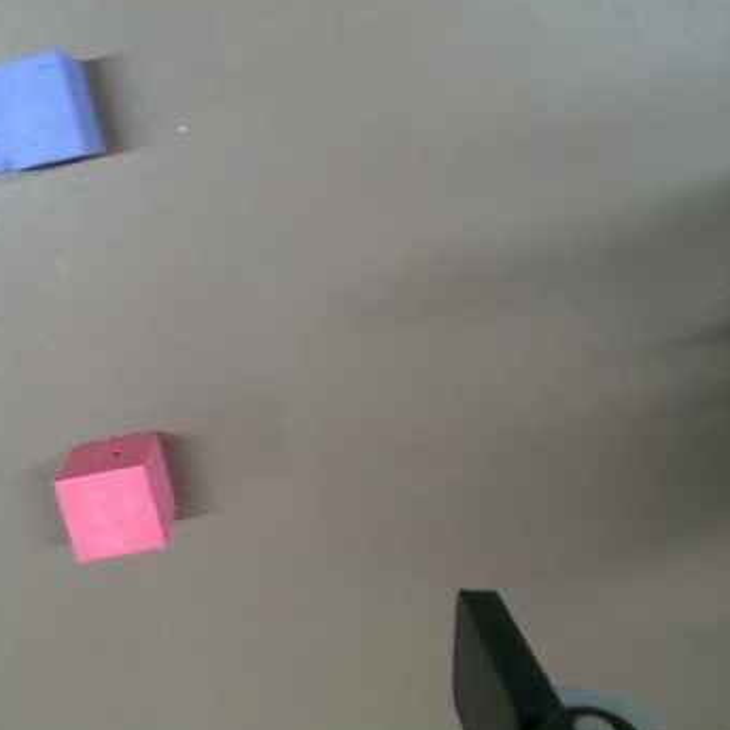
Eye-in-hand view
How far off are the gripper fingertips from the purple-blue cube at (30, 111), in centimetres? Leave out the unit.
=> 37.7
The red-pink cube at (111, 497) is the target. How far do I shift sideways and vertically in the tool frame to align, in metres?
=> 0.089 to the left, 0.079 down
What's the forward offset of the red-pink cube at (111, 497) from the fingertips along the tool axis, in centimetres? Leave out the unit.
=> 35.5
